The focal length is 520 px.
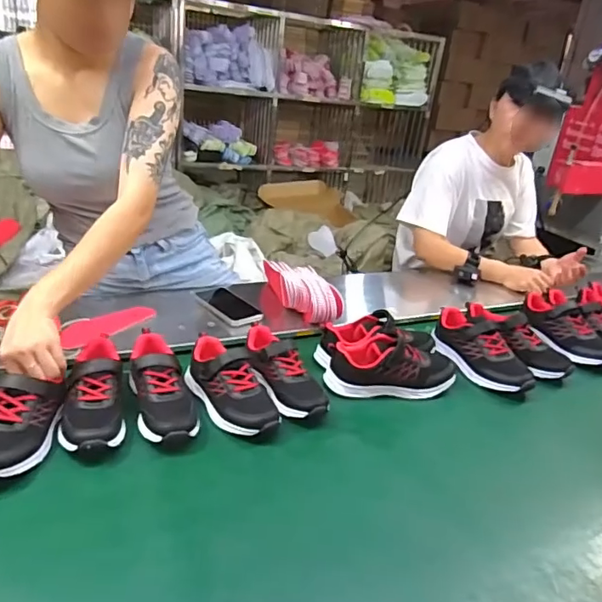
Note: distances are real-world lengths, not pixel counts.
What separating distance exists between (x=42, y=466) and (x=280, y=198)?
7.420 ft

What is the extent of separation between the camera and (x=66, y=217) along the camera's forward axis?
100.0 centimetres

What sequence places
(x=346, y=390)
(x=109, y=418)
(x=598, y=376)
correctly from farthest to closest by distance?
(x=598, y=376) → (x=346, y=390) → (x=109, y=418)

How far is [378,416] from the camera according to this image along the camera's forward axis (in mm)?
829

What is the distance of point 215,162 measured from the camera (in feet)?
8.891

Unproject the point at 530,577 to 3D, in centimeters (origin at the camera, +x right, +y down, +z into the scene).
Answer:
(26.5, 32.0, 60.4)

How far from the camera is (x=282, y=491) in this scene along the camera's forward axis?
2.233ft

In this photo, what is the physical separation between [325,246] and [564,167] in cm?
99.0

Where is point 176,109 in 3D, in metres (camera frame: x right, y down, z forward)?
(-0.214, -0.329, 0.898)

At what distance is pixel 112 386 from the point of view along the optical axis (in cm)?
73.0

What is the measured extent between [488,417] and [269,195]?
2.131 meters

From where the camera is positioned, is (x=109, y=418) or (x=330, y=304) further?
(x=330, y=304)

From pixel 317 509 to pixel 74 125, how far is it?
0.738 meters

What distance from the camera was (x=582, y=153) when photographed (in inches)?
66.95

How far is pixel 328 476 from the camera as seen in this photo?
2.329 ft

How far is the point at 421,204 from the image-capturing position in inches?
54.69

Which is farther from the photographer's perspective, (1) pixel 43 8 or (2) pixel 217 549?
(1) pixel 43 8

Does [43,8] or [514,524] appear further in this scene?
[43,8]

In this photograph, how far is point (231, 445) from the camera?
2.420 feet

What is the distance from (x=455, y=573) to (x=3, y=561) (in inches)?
19.37

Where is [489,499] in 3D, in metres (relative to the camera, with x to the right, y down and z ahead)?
(0.257, 0.271, 0.714)

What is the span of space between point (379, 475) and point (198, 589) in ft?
0.922

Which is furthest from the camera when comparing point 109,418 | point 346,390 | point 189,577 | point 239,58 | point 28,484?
point 239,58
